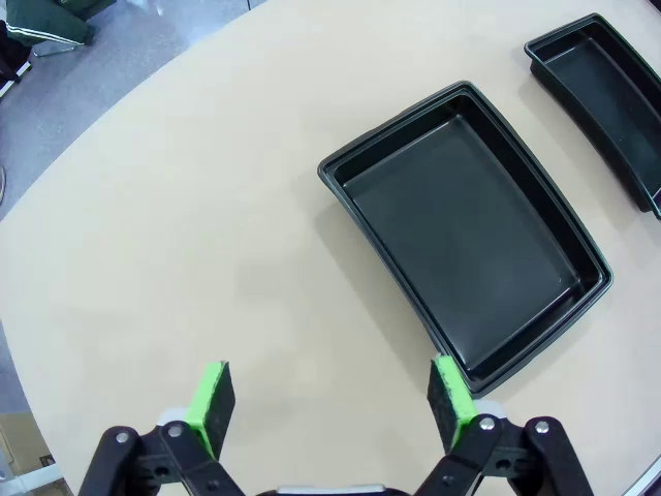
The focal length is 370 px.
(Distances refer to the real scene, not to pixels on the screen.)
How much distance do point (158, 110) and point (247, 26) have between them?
0.122m

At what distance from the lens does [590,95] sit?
26.8 centimetres

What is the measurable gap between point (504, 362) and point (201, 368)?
219 millimetres

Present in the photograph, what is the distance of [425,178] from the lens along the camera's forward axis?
0.891 ft

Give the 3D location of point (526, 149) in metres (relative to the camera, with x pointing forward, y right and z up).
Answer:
(0.237, 0.140, 0.075)

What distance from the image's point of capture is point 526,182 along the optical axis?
250 millimetres

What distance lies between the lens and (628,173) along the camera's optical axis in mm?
233

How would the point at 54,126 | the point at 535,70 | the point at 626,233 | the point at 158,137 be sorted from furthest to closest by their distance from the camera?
the point at 54,126, the point at 158,137, the point at 535,70, the point at 626,233

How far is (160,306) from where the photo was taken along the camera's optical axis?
0.913 ft

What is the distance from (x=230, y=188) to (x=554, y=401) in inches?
11.97

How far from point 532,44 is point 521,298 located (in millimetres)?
216

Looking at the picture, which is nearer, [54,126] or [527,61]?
[527,61]

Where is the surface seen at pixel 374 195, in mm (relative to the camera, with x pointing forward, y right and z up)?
(273, 31, 42)

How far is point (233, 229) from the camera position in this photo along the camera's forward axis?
28.2 cm

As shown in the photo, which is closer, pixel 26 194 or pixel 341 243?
pixel 341 243

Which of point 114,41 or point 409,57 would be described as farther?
point 114,41

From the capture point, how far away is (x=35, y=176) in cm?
130.0

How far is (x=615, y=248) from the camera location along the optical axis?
0.244 meters

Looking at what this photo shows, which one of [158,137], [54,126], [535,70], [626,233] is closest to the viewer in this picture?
[626,233]

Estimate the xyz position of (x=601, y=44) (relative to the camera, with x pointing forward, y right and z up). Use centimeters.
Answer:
(27.0, 28.3, 21.8)

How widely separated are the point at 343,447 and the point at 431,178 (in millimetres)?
210

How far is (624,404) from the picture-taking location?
219 mm

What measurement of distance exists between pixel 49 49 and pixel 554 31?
7.562 ft
